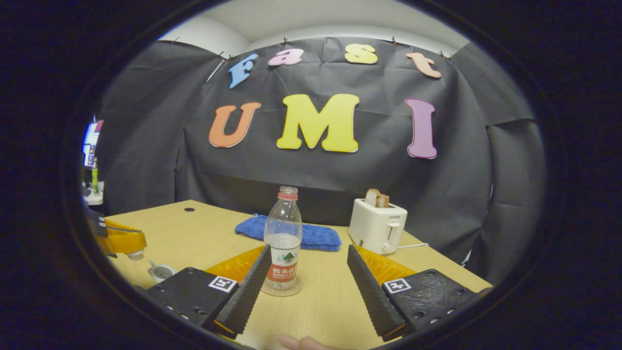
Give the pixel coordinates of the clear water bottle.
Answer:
(283, 236)

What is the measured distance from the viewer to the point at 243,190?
0.71 metres

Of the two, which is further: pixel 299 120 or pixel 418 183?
pixel 299 120

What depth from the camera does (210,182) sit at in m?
0.78

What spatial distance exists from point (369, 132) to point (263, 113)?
532 millimetres

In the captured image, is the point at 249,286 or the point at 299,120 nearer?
the point at 249,286

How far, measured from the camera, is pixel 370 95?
1.885ft

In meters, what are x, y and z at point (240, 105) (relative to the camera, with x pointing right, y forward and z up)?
(-0.428, 0.760, 0.495)

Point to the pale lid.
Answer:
(137, 253)

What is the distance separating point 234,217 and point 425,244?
759 mm

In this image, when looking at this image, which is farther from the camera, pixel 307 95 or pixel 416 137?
pixel 307 95

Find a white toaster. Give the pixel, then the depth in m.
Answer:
(376, 226), 0.366 m

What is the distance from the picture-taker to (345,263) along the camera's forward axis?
0.34 meters

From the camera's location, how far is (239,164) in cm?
71.8

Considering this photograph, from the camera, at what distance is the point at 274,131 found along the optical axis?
68.4 centimetres

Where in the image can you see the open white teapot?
(163, 272)

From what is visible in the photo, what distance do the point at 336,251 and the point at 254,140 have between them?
2.126ft

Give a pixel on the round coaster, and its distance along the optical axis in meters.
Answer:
[282, 289], 0.209 meters

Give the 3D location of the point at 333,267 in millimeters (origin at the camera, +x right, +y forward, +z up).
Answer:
(50, 317, -244)

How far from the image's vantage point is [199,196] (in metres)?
0.81

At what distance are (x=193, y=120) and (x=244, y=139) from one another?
0.61 m

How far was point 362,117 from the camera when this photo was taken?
57.6cm
